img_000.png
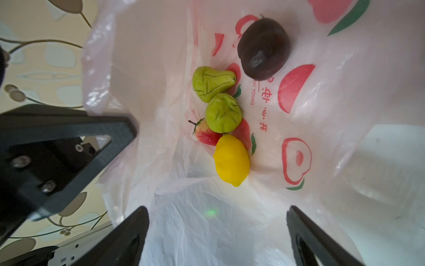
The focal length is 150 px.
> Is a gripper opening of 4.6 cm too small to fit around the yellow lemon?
Yes
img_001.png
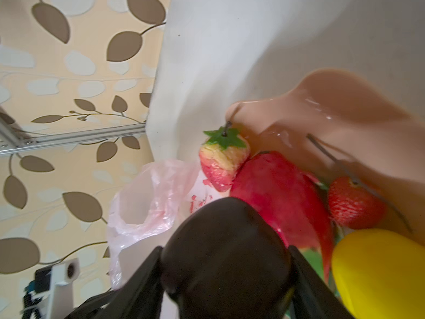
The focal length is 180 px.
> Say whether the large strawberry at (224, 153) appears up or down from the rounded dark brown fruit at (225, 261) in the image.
Up
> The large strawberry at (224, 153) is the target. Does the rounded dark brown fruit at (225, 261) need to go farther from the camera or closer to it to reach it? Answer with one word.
Farther
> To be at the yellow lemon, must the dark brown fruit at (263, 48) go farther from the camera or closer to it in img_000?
Farther
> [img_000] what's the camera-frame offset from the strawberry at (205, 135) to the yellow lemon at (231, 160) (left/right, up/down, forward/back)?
4.7 cm to the right, 3.9 cm down and 4.2 cm back
